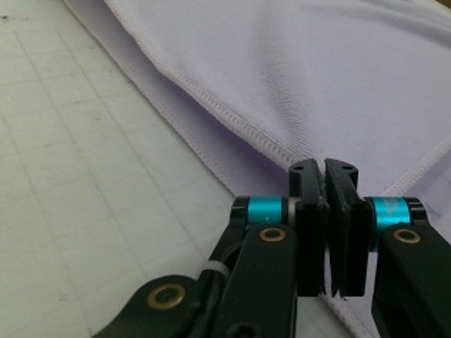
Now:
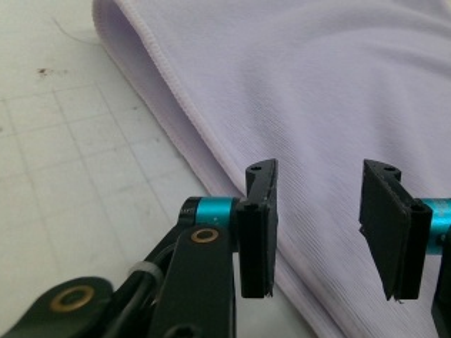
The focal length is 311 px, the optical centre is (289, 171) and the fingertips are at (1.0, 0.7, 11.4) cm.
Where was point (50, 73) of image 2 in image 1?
[12, 19]
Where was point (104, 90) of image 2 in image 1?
[63, 33]
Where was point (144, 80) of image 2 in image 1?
[101, 25]
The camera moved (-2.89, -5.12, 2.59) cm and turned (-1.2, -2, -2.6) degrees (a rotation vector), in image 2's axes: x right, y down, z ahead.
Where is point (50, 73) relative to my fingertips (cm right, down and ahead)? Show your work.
Match in image 1: (12, 19)
Lens distortion: small
Corrected for the turn = (12, 19) rotated by (1.2, 2, 2.6) degrees = (35, 3)
Parallax in y = 3 − 73 = -70 px
Pixels from centre = 3 − 171 = -168 px
Depth = (focal length × move down − pixels from centre × move ahead) ÷ parallax = (311 × (-5.12) − (-168) × 2.59) ÷ (-70) = (-1592.32 − (-435.12)) ÷ (-70) = -1157.2 ÷ (-70) = 16.5 cm
Right of the camera ≈ -12.8 cm
Down from the camera ≈ -5.3 cm
From the fingertips = (right, down, depth) − fingertips = (-12.8, -5.3, 16.5) − (1.0, 0.7, 11.4) = (-13.8, -6.0, 5.1) cm
Between the fingers? no
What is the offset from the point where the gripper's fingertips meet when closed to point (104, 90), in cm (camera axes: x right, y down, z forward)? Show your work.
Match in image 1: (63, 33)
Lens distortion: small
Corrected for the turn = (63, 33) rotated by (1.2, 2, 2.6) degrees = (84, 19)
Parallax in y = 19 − 90 = -71 px
Pixels from centre = 19 − 171 = -152 px
Depth = (focal length × move down − pixels from centre × move ahead) ÷ parallax = (311 × (-5.12) − (-152) × 2.59) ÷ (-71) = (-1592.32 − (-393.68)) ÷ (-71) = -1198.64 ÷ (-71) = 16.9 cm
Right of the camera = (x − centre x) × depth ÷ focal length = (104 − 289) × 16.9 ÷ 311 = -10.1 cm
Down from the camera = (y − centre y) × depth ÷ focal length = (90 − 171) × 16.9 ÷ 311 = -4.4 cm
From the fingertips = (right, down, depth) − fingertips = (-10.1, -4.4, 16.9) − (1.0, 0.7, 11.4) = (-11.1, -5.1, 5.5) cm
Between the fingers? no
